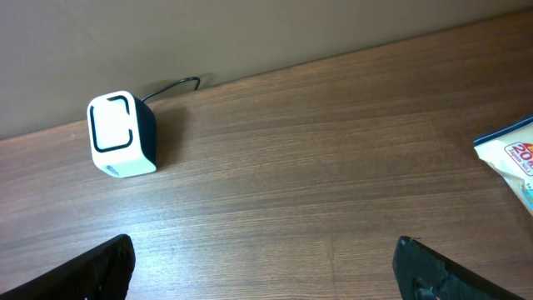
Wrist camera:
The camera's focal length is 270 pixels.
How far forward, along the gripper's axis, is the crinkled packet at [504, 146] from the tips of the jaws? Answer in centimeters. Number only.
21.7
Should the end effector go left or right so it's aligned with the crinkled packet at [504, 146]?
right
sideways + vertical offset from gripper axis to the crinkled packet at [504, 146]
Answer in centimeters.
right 28.0 / down 5.6
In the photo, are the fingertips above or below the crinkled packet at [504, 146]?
below
